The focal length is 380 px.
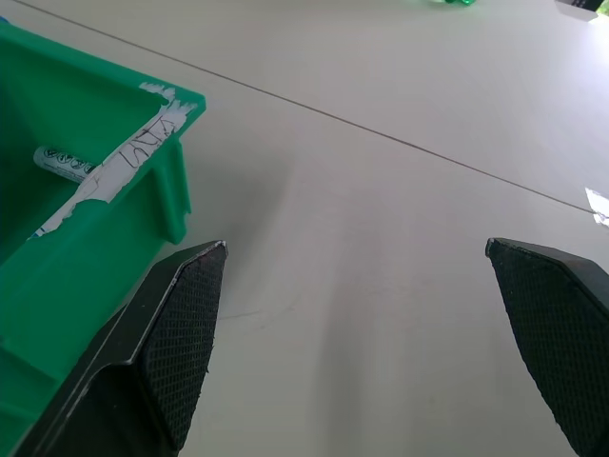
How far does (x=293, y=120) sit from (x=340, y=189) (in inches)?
2.76

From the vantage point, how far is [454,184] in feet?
0.844

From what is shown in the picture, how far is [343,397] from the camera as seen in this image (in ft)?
0.521

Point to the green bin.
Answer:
(86, 248)

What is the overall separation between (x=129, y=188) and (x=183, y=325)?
8.0cm

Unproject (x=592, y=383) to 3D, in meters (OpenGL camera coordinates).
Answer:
(0.051, -0.027, -0.064)

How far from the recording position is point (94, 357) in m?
0.057

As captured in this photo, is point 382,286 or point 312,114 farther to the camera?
point 312,114

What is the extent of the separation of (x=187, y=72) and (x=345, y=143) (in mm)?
130

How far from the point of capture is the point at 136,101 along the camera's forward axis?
0.157 metres

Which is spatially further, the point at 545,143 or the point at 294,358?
the point at 545,143

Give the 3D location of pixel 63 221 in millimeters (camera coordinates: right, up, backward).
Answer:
(-75, 2, -118)

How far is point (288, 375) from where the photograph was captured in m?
0.160

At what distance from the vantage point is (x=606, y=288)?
67 millimetres

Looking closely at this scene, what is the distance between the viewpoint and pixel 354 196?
0.230 metres

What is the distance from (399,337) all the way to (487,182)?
0.149 meters

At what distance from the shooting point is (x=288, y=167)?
0.235 metres

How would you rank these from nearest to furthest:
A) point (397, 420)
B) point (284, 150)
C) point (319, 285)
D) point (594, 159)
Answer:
point (397, 420)
point (319, 285)
point (284, 150)
point (594, 159)
